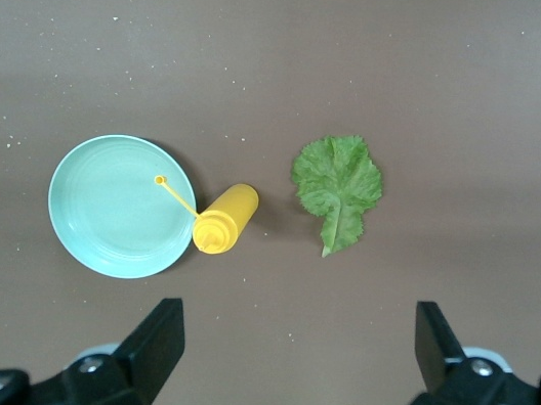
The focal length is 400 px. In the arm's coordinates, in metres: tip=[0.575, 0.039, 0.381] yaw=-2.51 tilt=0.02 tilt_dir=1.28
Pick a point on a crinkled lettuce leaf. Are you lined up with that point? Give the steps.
Crinkled lettuce leaf: at (336, 184)
Where the gripper would land: (322, 176)
Error right in the picture ≈ 0.019 m
Error up in the picture ≈ -0.011 m
Picture right, in the arm's axes = (cos(yaw), sin(yaw)) = (cos(-2.51), sin(-2.51)) = (-0.807, -0.590)
Picture up, in the arm's axes = (-sin(yaw), cos(yaw)) = (0.590, -0.807)
Move = error right * picture right + error up * picture up = 0.019 * (-0.807, -0.590) + (-0.011) * (0.590, -0.807) = (-0.022, -0.002) m
Goal = tip + move = (0.575, 0.039) + (-0.022, -0.002) = (0.553, 0.037) m
Distance to move = sqrt((-0.022)^2 + (-0.002)^2) = 0.022 m
Lined up (within 0.02 m)? 0.022 >= 0.02, so no
